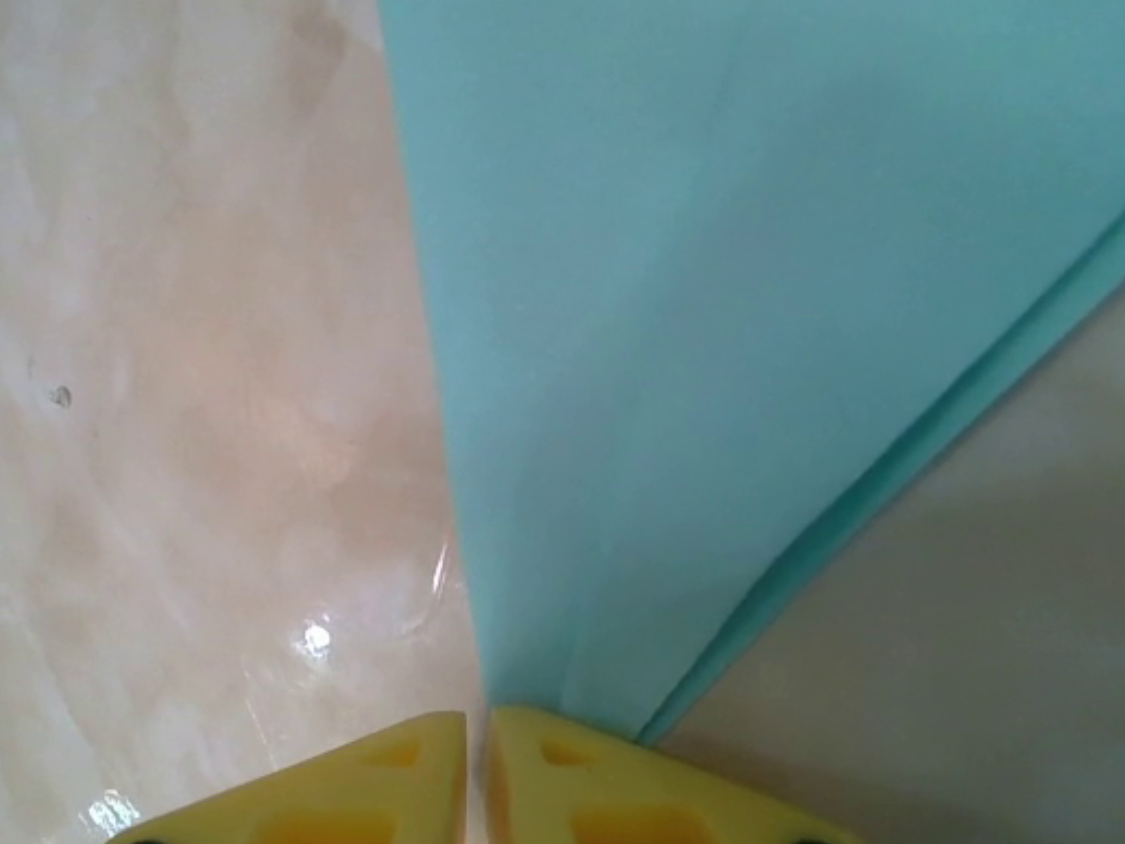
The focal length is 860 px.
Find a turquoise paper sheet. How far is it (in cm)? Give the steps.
Position in the image: (772, 173)
Opposite edges: (430, 317), (1080, 317)
Apparent size = 1080 − 430 = 650 px
Physical size ≈ 5.8 cm
Depth = focal length × physical size / apparent size = 860 × 5.8 / 650 = 7.7 cm
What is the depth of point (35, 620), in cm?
14.7
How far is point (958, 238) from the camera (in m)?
0.06
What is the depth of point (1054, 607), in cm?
6.3
